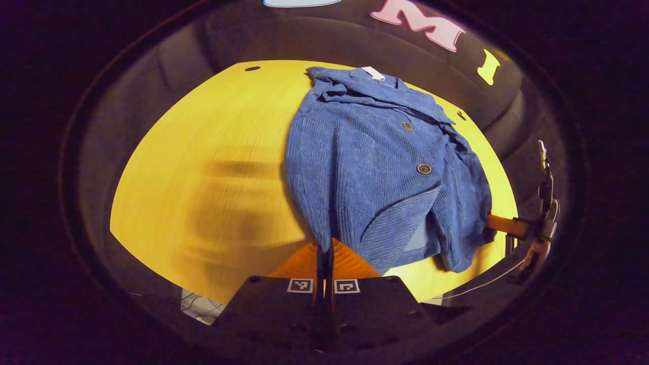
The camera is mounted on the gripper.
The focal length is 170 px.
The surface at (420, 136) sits 26.6 centimeters from the camera.
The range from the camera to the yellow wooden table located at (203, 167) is 18.4 centimeters.
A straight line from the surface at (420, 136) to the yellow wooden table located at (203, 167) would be 38.2 centimeters long.
